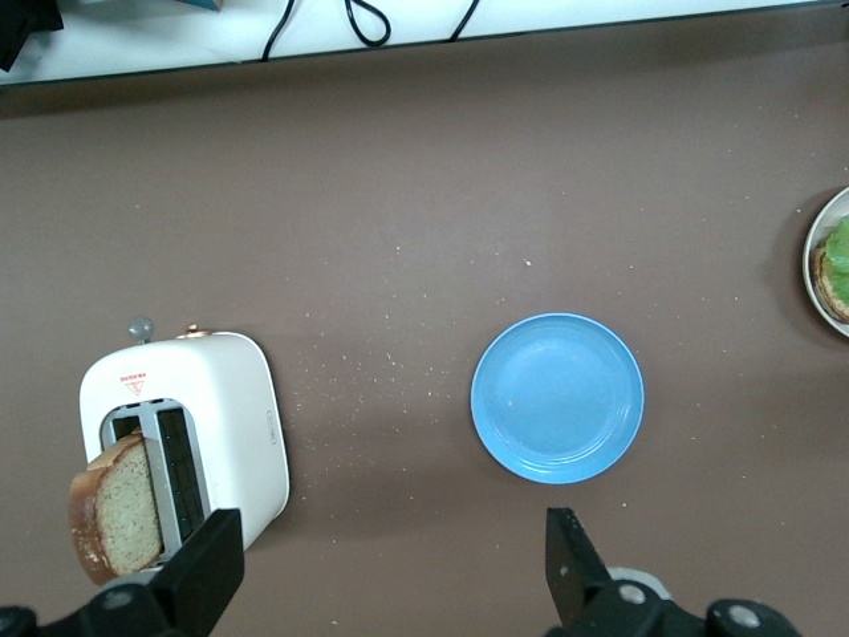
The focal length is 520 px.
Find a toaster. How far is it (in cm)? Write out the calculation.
Location: (195, 390)
Edges: (85, 450), (279, 419)
Span in the image = √((279 − 85)² + (450 − 419)²) = 196 px
Actual span ≈ 19.0 cm
Distance from the camera = focal length × actual span / span in the image = 520 × 19.0 / 196 = 50.4 cm
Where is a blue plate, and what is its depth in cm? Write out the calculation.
Location: (559, 397)
Edges: (471, 398), (644, 398)
Span in the image = 644 − 471 = 173 px
Actual span ≈ 19.7 cm
Distance from the camera = focal length × actual span / span in the image = 520 × 19.7 / 173 = 59.2 cm
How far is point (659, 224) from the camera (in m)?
0.606
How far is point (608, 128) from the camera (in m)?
0.604
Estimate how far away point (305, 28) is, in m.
0.603
